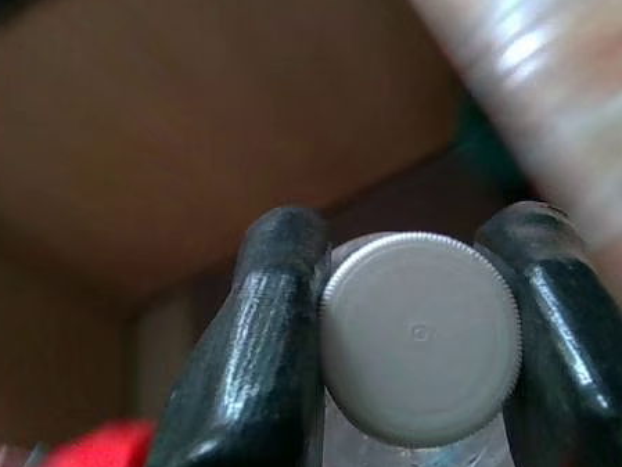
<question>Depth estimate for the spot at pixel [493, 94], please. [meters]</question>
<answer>0.299 meters.</answer>
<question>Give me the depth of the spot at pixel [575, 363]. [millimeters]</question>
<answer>60 millimeters.</answer>
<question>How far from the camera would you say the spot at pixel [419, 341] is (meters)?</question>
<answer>0.074 meters.</answer>
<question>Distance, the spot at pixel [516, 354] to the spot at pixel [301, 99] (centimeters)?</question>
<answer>86.0 centimeters.</answer>
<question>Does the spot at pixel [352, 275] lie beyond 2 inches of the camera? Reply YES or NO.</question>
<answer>YES.</answer>
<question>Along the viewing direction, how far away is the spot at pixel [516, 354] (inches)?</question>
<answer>2.9 inches.</answer>
